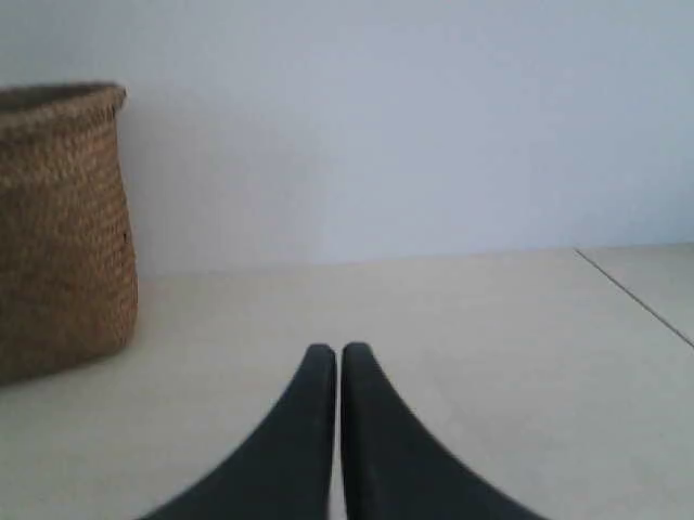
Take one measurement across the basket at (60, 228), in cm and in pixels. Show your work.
Actual span ≈ 28.3 cm
Edge pixels: (68, 85), (68, 368)
Span in pixels = 368 − 85 = 283 px
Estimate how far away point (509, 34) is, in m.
0.583
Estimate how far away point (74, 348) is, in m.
0.500
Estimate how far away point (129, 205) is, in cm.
63.2
